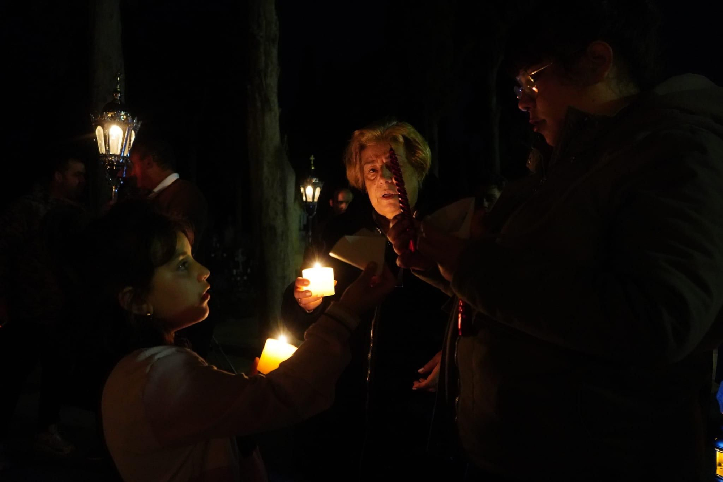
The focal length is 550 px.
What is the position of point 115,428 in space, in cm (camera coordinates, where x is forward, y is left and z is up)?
(152, 68, -52)

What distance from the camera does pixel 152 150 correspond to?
4887mm

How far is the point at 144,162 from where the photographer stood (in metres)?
4.90

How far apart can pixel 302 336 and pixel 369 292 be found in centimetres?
123

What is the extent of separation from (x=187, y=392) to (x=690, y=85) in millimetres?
1516

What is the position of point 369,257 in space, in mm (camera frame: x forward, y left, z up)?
(2021, -31, -60)

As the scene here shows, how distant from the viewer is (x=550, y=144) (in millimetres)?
1680

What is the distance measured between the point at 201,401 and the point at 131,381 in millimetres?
213

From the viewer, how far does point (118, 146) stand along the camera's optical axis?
16.1 ft

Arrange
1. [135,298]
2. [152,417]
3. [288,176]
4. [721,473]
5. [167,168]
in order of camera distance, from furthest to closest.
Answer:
[288,176]
[167,168]
[721,473]
[135,298]
[152,417]

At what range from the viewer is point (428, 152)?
9.73ft

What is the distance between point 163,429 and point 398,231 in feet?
2.84

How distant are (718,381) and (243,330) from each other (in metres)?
8.39

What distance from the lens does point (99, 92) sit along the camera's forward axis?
5.93 meters

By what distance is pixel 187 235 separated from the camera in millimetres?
1939

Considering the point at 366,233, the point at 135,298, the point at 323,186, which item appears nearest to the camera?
the point at 135,298

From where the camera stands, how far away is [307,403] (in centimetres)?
161

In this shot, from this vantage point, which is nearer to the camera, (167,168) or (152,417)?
(152,417)

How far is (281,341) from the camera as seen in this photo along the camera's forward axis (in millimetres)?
2107

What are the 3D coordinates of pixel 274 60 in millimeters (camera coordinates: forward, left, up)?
(6707, 1068, 2218)

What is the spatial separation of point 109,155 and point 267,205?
224 cm

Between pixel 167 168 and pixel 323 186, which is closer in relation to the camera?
pixel 167 168

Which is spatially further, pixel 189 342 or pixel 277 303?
pixel 277 303
